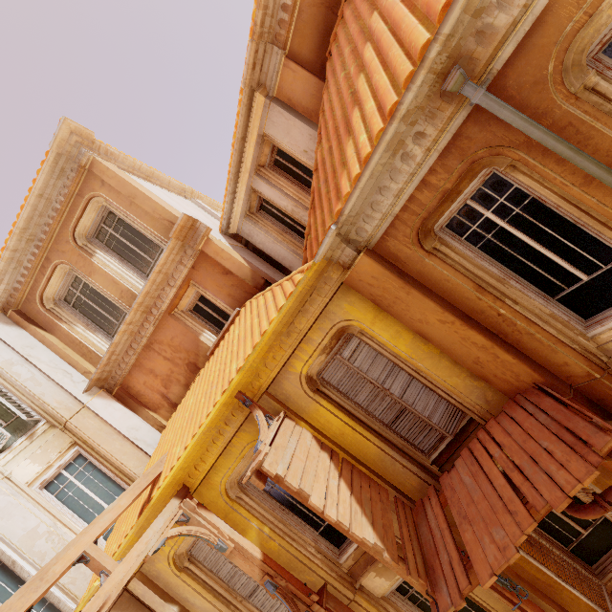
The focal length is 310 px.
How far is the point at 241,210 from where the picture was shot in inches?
387

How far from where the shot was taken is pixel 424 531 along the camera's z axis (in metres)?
5.02

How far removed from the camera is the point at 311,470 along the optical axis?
478 centimetres

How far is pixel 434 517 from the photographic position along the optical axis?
16.4ft

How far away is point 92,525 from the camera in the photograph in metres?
4.82

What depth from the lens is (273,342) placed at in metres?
5.61

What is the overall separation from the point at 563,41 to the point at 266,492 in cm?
822

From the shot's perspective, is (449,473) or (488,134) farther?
(449,473)

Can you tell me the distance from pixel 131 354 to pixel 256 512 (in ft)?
17.8

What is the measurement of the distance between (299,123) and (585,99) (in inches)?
221

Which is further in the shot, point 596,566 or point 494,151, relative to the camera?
point 596,566

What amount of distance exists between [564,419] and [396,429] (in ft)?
8.79

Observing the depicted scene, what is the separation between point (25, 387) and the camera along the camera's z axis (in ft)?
27.1

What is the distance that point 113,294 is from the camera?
8.63 m

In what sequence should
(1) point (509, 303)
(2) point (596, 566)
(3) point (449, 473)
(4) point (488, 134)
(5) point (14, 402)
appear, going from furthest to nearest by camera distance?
(5) point (14, 402) → (2) point (596, 566) → (3) point (449, 473) → (1) point (509, 303) → (4) point (488, 134)

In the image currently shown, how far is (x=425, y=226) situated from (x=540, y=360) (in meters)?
2.82

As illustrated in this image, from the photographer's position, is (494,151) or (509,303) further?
(509,303)

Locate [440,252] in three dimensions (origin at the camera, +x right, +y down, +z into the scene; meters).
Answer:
(2.05, -0.81, 4.67)

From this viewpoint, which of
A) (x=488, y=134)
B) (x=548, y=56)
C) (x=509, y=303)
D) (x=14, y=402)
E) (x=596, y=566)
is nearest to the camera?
(x=548, y=56)

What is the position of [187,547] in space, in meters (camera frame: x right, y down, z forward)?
(-2.68, 5.49, 6.96)

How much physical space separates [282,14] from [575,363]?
27.1 feet

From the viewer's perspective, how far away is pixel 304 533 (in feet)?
21.2

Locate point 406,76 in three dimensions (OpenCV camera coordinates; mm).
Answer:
(1005, -2282, 3049)
